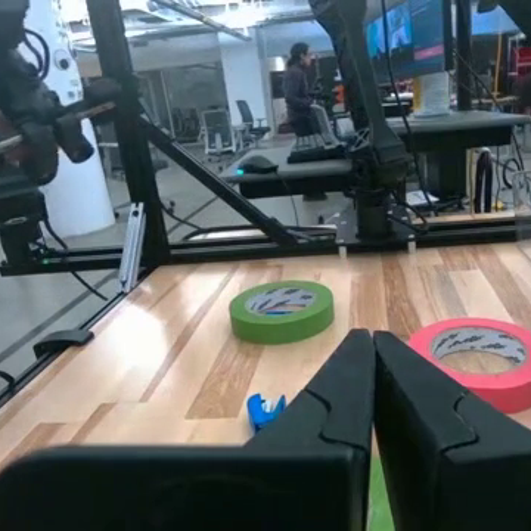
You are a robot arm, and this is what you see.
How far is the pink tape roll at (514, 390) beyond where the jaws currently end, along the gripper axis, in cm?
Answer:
20.9 cm
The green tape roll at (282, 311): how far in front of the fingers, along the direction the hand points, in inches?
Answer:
14.9 in
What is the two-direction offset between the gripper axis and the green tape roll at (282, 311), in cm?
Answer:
left: 6.1 cm, then down: 17.4 cm
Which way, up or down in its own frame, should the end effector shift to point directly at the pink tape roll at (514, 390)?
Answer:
down
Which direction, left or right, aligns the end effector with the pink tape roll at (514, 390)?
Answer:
right
